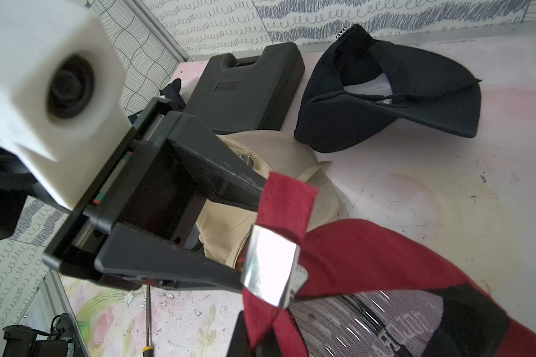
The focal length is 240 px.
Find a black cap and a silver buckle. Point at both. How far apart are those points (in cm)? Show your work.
Black cap: at (434, 94), depth ≈ 29.0 cm
Silver buckle: at (274, 276), depth ≈ 7.6 cm
Offset in the image plane ≈ 25.7 cm
Depth offset = 29.0 - 7.6 = 21.4 cm
Total distance = √(offset in the image plane² + depth offset²) = √(25.7² + 21.4²) = 33.4 cm
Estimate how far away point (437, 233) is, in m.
0.261
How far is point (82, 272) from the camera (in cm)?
11.3
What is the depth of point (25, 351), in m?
0.427
